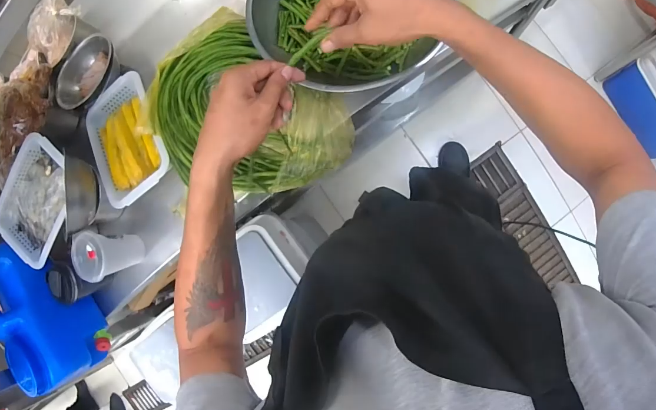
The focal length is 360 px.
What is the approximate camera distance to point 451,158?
4.203 feet

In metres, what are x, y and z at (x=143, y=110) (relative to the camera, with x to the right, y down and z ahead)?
(-0.329, -0.165, 0.566)

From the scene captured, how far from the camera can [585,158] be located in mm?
259

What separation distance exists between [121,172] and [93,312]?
34.1cm

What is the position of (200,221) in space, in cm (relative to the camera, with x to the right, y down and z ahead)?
(-12.6, 1.6, 33.8)

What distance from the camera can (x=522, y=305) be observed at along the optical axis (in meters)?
0.221

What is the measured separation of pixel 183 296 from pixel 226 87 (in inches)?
8.83

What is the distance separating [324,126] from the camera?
557 mm

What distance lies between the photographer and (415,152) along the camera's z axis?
1.362 meters

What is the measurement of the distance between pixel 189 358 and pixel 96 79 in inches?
24.56

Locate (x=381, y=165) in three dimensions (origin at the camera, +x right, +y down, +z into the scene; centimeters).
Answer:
(21.2, -15.4, 140.8)

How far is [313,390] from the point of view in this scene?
0.242m

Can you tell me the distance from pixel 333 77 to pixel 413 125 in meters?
0.852

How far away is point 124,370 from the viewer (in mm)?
1721

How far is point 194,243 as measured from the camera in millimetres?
348

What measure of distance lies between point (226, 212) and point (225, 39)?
375 mm

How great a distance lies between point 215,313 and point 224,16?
525 mm

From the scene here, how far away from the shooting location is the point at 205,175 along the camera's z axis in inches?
12.78
